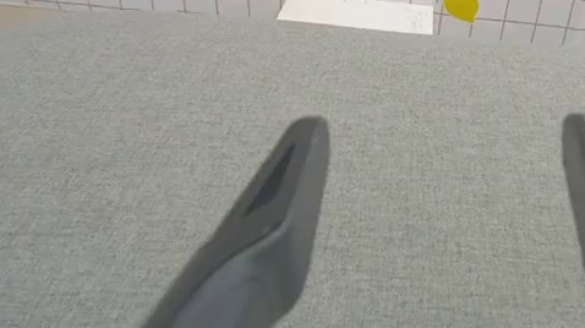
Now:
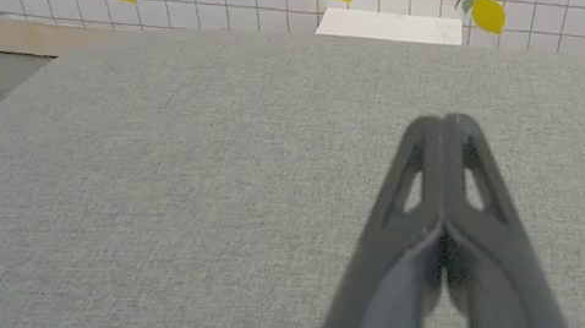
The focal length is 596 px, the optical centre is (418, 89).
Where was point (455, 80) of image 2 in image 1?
[425, 74]
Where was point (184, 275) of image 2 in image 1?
[91, 313]
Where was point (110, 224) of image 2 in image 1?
[7, 246]
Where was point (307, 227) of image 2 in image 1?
hidden
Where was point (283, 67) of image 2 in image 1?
[230, 57]
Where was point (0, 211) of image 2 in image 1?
out of view
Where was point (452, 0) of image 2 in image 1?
out of view
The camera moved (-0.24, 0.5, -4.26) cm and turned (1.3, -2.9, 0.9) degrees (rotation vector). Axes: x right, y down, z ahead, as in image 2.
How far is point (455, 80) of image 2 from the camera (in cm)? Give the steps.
In image 1: (425, 74)
Lens distortion: small
With the camera's turn undone = (425, 74) rotated by (-1.3, 2.9, -0.9) degrees = (455, 87)
Shift in y = 87 - 80 = 7 px, too small to triangulate
Estimated depth ≈ 38.7 cm
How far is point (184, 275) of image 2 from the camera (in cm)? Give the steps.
In image 1: (91, 313)
Lens distortion: small
With the camera's turn undone = (91, 313) rotated by (-1.3, 2.9, -0.9) degrees = (130, 327)
Shift in x = 130 - 184 = -54 px
Pixels from centre = 130 - 418 = -288 px
Depth = (focal length * move right - pixels from centre * move ahead) / shift = (596 * (-0.24) - (-288) * (-4.26)) / (-54) = (-143.04 - 1226.88) / (-54) = -1369.92 / (-54) = 25.4 cm
